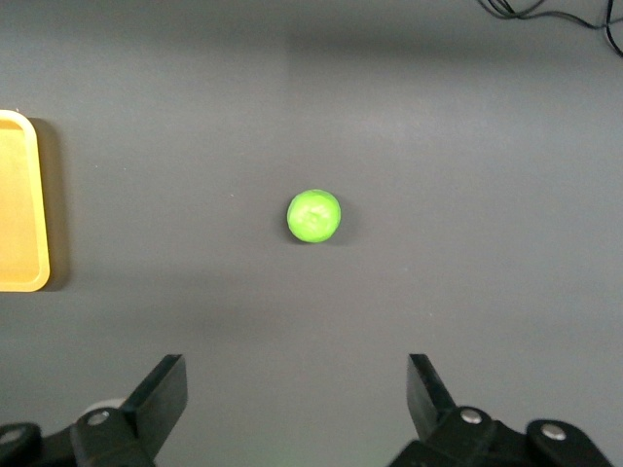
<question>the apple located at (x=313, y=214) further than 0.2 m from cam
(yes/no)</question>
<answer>yes</answer>
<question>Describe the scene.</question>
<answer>A round, bright green object that looks like an apple sits on a plain grey surface, with part of a yellow tray at the left edge. Two black gripper fingers reach in from the bottom, and a dark cable lies in the top right corner.</answer>
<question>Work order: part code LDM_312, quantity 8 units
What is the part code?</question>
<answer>The part code is LDM_312.</answer>
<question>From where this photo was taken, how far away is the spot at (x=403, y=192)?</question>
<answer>about 0.570 m</answer>
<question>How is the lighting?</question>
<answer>Soft and somewhat dim, with gentle shadows</answer>
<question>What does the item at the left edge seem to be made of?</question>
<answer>Smooth plastic</answer>
